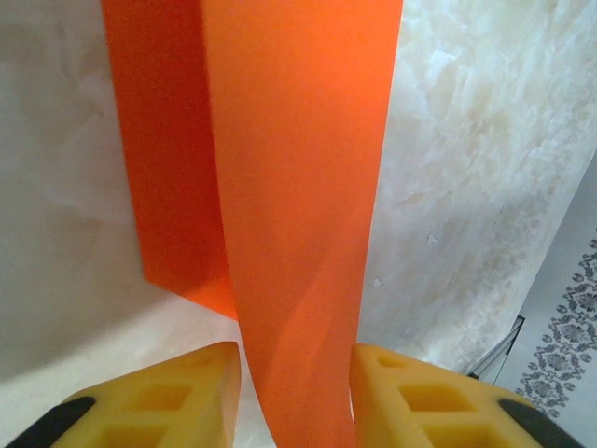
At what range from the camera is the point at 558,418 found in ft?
2.02

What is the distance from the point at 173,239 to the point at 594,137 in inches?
22.16

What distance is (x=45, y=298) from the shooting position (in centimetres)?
8.2

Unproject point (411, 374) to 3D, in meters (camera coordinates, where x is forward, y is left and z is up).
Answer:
(0.074, -0.024, -0.030)

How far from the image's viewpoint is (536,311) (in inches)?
24.50

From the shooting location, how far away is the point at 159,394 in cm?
7.3

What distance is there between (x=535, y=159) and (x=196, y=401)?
346mm

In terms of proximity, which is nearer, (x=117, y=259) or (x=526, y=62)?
(x=117, y=259)

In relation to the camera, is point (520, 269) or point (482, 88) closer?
point (482, 88)

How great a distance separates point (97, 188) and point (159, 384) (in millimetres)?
44

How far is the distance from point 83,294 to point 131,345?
2.4 cm

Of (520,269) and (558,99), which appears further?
(520,269)

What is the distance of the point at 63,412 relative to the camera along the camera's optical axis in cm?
6.1

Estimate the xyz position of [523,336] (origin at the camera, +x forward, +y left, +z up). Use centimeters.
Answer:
(64.1, -40.8, -19.3)

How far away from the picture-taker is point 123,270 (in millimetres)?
93

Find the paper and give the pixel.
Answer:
(298, 187)

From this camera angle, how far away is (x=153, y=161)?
8.0cm

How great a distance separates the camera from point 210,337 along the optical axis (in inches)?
4.86
